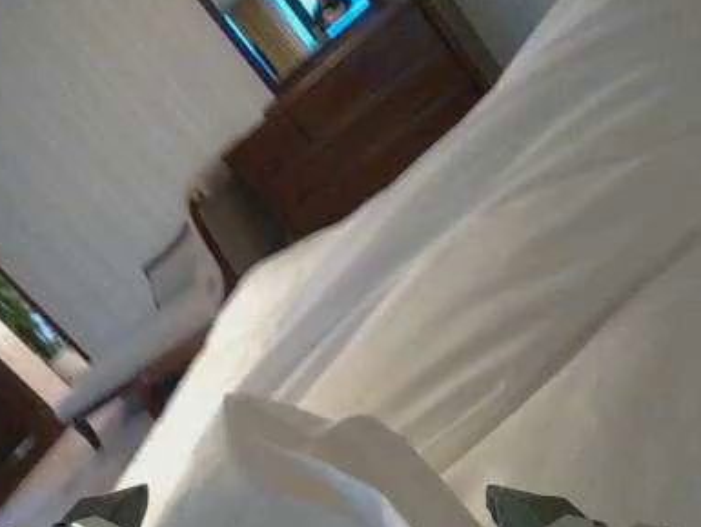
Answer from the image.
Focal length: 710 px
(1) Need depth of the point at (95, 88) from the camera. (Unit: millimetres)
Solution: Looks like 3860 millimetres.
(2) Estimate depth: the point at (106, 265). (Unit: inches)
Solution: Around 173.4 inches.
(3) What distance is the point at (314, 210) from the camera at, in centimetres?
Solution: Estimated at 339.7 centimetres.
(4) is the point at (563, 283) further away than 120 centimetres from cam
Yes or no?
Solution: no
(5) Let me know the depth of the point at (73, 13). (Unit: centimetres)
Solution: Around 369.7 centimetres.
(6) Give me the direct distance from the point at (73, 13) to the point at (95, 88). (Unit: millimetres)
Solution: Just about 381 millimetres.
